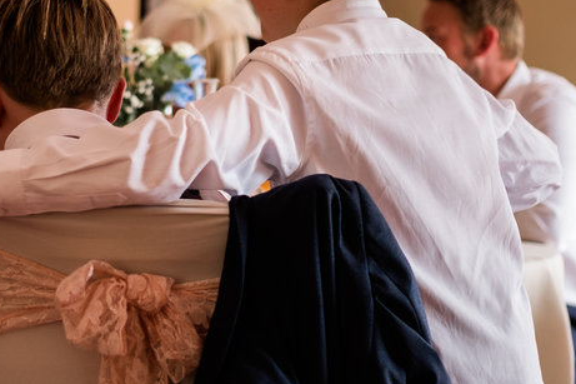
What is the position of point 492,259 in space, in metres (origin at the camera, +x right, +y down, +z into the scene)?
(0.26, 0.09, 1.29)

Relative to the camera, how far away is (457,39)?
2802mm

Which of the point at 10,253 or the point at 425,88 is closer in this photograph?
the point at 10,253

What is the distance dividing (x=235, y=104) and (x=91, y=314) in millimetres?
316

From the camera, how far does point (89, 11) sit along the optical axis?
4.25 ft

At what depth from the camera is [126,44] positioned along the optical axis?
221 cm

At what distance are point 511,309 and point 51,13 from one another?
2.33 feet

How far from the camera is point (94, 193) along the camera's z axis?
1059 mm

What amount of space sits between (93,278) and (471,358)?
1.59 ft

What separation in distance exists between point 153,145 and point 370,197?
0.25m

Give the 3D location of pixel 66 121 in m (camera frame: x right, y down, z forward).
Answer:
(-0.29, -0.09, 1.25)

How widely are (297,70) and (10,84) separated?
0.39m

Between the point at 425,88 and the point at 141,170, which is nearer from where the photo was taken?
the point at 141,170

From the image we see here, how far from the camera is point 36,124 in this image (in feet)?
4.06

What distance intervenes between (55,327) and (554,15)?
23.1 ft

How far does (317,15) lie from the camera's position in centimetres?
134

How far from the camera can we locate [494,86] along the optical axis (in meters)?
2.83

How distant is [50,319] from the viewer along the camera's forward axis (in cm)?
108

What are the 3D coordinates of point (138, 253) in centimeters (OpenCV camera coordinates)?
(-16, 7, 107)

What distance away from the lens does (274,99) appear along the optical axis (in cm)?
121
